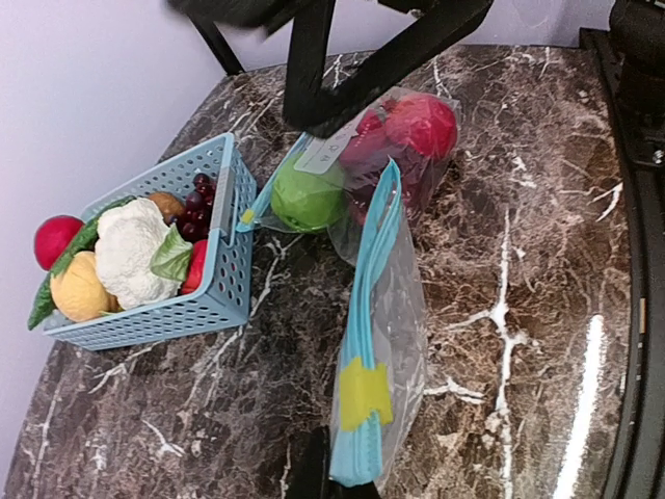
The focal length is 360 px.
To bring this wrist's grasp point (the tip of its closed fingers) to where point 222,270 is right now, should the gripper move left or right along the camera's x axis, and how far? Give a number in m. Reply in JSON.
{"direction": "left", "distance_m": 0.092}

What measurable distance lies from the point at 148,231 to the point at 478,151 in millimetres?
327

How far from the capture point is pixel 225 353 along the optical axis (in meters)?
0.328

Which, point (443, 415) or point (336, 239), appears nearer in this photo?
point (443, 415)

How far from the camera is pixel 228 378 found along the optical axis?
1.028 ft

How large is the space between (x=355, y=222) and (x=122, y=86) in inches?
21.73

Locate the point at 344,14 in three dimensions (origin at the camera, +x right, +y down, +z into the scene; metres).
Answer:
(0.037, -0.428, 0.546)

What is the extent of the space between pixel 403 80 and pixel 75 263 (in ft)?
1.528

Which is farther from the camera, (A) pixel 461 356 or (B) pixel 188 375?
(B) pixel 188 375

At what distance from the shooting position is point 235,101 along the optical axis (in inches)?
24.06

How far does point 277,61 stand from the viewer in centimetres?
72.2

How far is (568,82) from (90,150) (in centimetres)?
74.2

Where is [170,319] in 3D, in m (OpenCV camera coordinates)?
(-0.145, 0.065, 0.313)

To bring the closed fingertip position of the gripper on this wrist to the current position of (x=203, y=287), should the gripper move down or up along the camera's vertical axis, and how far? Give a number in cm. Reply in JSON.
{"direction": "up", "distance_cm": 2.6}

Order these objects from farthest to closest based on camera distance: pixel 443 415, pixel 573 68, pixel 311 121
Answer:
pixel 573 68 > pixel 443 415 > pixel 311 121

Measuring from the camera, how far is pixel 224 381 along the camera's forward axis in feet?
1.026

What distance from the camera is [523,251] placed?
0.884ft

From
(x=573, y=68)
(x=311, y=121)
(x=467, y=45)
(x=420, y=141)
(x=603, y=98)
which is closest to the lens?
(x=311, y=121)

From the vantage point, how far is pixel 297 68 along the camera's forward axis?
9.7cm

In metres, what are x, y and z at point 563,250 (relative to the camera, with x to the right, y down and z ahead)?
(0.202, -0.001, 0.254)

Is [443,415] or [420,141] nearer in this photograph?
[443,415]

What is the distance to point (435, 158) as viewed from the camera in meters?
0.296

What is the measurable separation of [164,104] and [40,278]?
0.412m

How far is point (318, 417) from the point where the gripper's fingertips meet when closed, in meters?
0.189

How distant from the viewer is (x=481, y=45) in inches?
17.32

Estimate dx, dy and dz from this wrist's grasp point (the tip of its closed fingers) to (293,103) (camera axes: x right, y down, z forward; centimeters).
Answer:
(-1.1, -9.7, 0.5)

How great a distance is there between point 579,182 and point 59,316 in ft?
2.021
